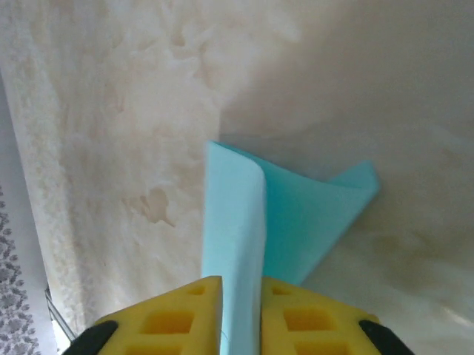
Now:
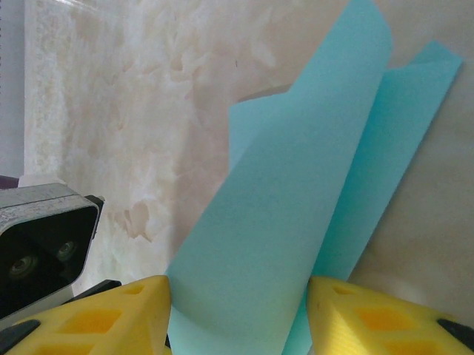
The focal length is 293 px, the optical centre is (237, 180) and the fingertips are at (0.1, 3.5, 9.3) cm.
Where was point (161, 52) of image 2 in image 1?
[157, 25]
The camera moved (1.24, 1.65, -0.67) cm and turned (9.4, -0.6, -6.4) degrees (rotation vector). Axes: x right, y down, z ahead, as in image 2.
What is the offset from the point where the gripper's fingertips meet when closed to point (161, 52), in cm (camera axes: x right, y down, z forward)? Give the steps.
Same point in image 1: (157, 25)
Lens distortion: small
With the camera's turn undone = (157, 25) rotated by (-9.4, 0.6, 6.4) degrees = (180, 75)
Disparity in y = 75 − 52 = 23 px
Pixels from centre = 75 − 180 = -105 px
Depth = (focal length × move down − pixels from centre × move ahead) ÷ disparity = (293 × 1.65 − (-105) × (-0.67)) ÷ 23 = (483.45 − 70.35) ÷ 23 = 413.1 ÷ 23 = 18.0 cm
Right of the camera = (x − centre x) × depth ÷ focal length = (161 − 237) × 18.0 ÷ 293 = -4.7 cm
Down from the camera = (y − centre y) × depth ÷ focal length = (52 − 180) × 18.0 ÷ 293 = -7.9 cm
From the fingertips = (right, down, depth) − fingertips = (-4.7, -7.9, 18.0) − (0.1, 3.5, 9.3) = (-4.8, -11.4, 8.7) cm
Between the fingers? no
